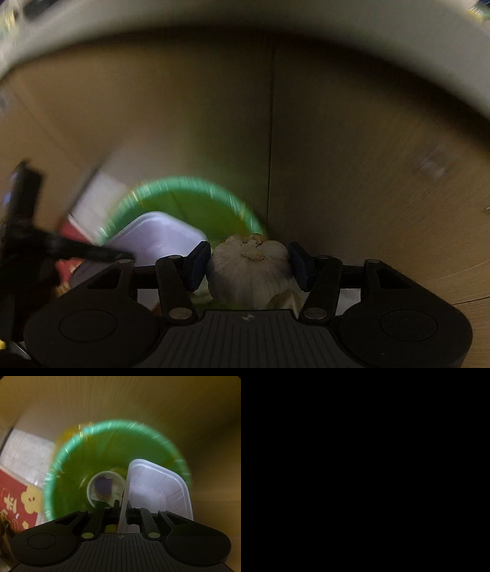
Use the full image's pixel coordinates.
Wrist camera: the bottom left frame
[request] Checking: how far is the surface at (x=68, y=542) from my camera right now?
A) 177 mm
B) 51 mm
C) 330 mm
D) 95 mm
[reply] B
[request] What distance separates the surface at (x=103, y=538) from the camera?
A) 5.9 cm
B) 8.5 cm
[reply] A
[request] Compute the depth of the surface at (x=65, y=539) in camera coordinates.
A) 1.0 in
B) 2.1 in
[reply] B
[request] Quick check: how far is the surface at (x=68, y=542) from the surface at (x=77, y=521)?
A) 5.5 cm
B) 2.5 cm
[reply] B
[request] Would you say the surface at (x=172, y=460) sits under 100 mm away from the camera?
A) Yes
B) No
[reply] B
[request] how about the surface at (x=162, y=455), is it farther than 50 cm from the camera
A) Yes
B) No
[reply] B
